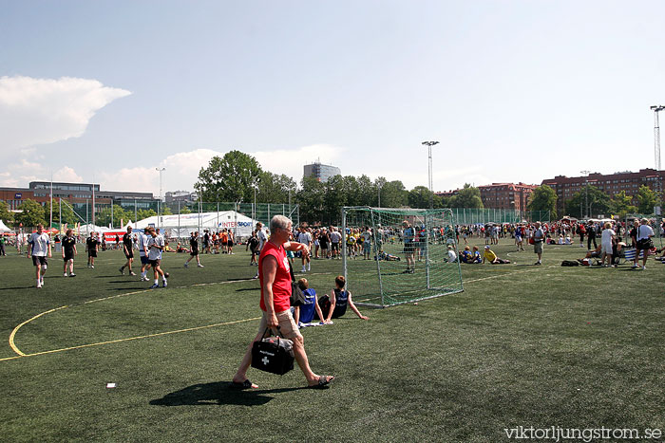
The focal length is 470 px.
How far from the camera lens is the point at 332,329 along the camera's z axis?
322 inches

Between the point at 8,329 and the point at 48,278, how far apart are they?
10448 millimetres

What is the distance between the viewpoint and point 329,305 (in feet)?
28.9

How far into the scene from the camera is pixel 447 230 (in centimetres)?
1543

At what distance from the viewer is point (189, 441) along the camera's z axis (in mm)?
3932

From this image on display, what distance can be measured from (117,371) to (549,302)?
890cm

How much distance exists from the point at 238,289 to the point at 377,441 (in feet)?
34.0

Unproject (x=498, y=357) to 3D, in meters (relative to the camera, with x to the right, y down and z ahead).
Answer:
(2.24, 1.84, 6.29)

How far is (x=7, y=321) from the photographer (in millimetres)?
9531

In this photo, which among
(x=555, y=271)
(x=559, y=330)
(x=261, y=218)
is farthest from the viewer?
(x=261, y=218)

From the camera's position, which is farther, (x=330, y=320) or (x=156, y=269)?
(x=156, y=269)

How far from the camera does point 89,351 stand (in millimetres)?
7008

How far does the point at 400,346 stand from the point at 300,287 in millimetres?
2190

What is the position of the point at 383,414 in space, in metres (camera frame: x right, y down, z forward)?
(0.49, 1.85, 4.47)

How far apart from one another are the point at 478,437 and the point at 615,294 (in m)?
9.39

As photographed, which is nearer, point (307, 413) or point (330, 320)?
point (307, 413)

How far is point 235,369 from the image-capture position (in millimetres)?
5969

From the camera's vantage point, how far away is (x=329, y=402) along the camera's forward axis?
15.7 ft

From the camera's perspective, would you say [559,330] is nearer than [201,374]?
No

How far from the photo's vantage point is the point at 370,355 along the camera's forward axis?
6.51m

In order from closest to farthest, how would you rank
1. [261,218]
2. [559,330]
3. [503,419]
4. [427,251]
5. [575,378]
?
[503,419], [575,378], [559,330], [427,251], [261,218]

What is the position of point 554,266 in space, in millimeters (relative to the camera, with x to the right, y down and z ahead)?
(9204, 1853, 19297)

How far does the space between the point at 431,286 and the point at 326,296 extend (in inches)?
207
